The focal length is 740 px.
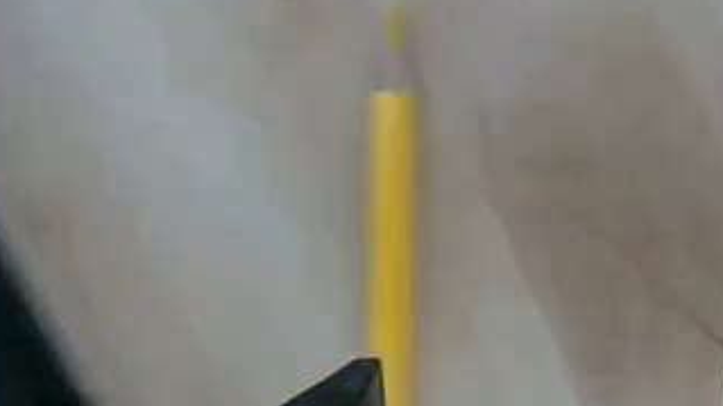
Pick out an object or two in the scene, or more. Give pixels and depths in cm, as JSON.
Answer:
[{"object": "yellow pencil", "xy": [393, 298], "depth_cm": 13.2}]

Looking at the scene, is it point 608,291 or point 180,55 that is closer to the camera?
point 608,291

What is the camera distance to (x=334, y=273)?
139mm

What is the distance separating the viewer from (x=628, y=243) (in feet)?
0.39

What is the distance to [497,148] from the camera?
0.12 m

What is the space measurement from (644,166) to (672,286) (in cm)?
2.1

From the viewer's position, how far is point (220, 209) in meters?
0.14

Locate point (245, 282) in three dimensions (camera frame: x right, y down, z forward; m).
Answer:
(-0.021, 0.015, 0.145)

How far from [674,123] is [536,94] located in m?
0.02

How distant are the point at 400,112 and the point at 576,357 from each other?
0.05 m

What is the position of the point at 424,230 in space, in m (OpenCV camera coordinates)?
(0.012, 0.005, 0.132)

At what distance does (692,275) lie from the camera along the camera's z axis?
11.7 centimetres

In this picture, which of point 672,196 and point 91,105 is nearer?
point 672,196

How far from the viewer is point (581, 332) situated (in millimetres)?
125

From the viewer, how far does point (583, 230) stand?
0.12 meters

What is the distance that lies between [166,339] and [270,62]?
5.9 centimetres

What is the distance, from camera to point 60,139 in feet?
0.50

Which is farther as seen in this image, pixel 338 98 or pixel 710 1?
pixel 338 98
